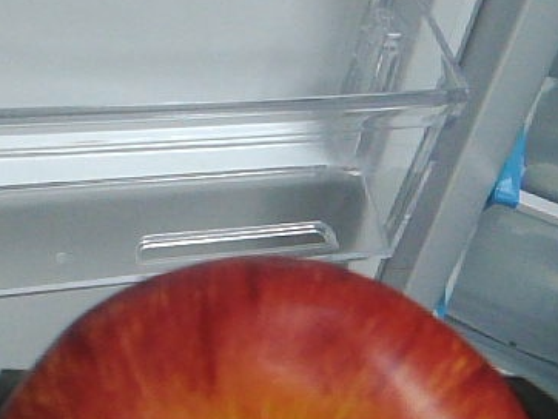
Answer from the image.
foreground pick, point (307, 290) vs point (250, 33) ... Point (307, 290)
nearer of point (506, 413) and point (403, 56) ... Point (506, 413)
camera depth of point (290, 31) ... 32.5 cm
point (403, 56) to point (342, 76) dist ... 3.9 cm
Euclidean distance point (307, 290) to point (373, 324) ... 0.9 cm
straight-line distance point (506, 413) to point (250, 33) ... 25.4 cm
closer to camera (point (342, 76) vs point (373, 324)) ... Point (373, 324)
